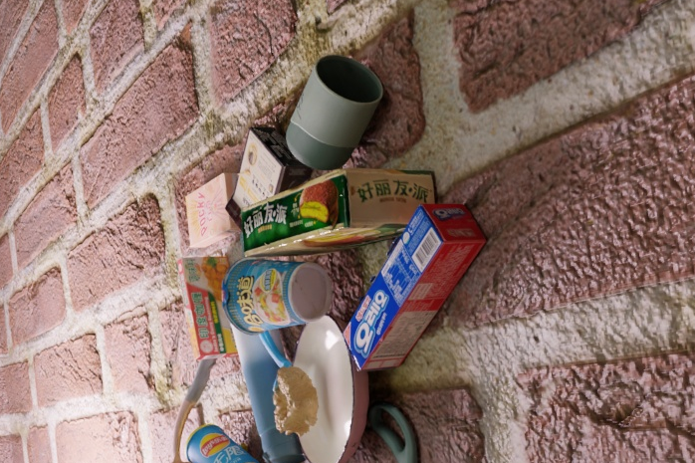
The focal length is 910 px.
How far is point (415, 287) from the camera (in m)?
0.924
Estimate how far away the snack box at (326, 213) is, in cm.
102.0
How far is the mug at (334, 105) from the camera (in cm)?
103.9
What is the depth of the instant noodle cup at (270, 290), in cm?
109.8
